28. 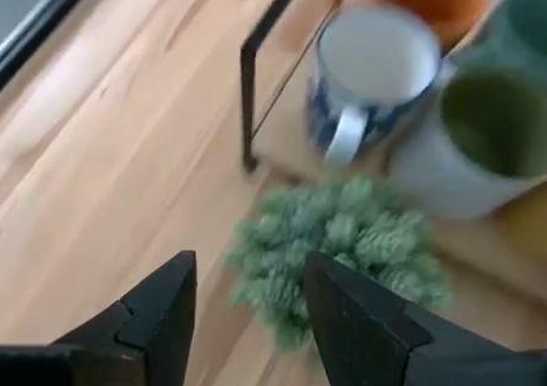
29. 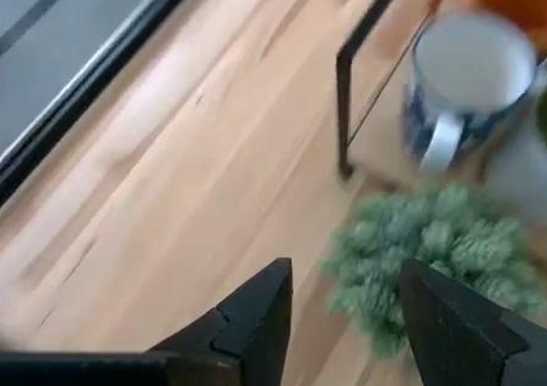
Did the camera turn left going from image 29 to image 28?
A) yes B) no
B
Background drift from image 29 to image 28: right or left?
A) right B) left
B
